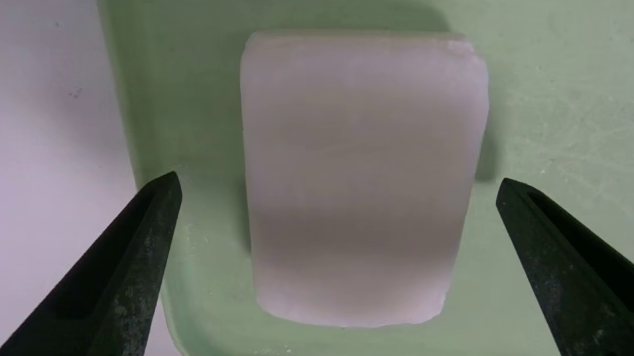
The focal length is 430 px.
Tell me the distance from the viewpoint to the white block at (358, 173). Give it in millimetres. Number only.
109
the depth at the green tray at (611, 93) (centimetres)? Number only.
12.0
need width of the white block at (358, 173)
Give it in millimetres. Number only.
59
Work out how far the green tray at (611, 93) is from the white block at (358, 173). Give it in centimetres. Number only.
7.8
